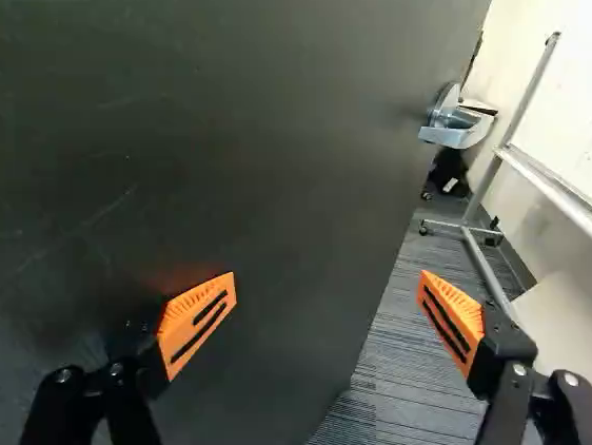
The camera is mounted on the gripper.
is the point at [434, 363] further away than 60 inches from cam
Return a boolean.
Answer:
False
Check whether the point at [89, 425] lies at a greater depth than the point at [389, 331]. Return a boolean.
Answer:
False
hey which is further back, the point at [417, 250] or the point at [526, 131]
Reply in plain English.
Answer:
The point at [417, 250] is deeper.
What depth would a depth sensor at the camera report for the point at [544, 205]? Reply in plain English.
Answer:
Somewhere near 51.7 inches.
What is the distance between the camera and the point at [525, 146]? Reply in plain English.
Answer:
About 46.8 inches from the camera.
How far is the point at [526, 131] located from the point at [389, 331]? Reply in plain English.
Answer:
Around 49.5 inches.
